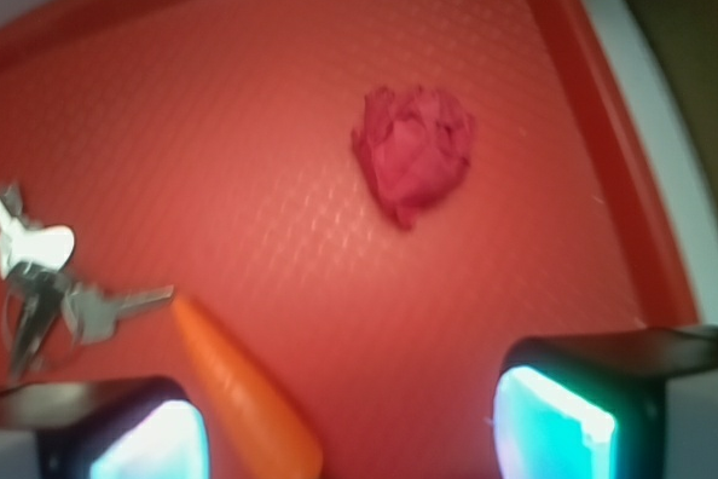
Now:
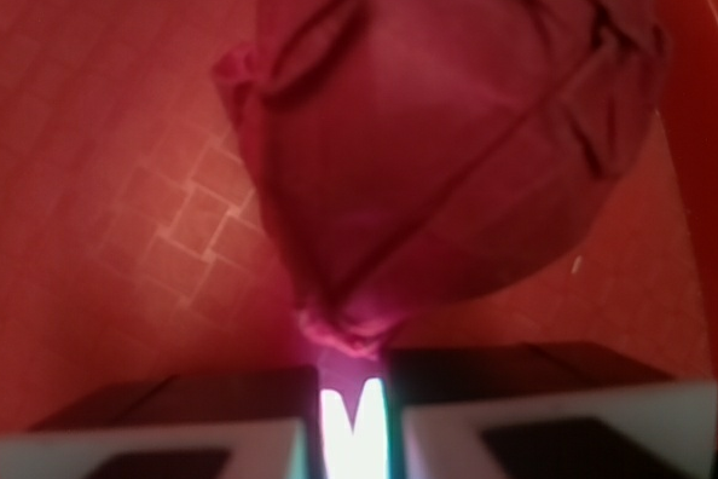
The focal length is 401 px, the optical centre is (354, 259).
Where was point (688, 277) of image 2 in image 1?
[579, 134]
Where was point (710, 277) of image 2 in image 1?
[588, 133]
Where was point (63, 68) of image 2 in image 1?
[342, 68]
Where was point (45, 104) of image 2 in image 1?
[336, 79]
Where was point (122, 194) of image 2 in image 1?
[364, 107]
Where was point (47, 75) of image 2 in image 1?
[336, 70]
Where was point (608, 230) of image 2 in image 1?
[540, 116]
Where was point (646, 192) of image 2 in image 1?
[556, 102]
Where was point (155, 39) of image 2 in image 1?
[372, 58]
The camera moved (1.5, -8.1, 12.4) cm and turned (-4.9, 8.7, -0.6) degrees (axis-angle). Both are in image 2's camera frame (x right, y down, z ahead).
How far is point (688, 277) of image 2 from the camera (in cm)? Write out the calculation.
In image 1: (579, 134)
Lens distortion: too large to triangulate
Depth by eye ≈ 7.6 cm
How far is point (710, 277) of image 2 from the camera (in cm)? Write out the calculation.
In image 1: (588, 133)
Lens distortion: too large to triangulate
Depth by eye ≈ 7.4 cm
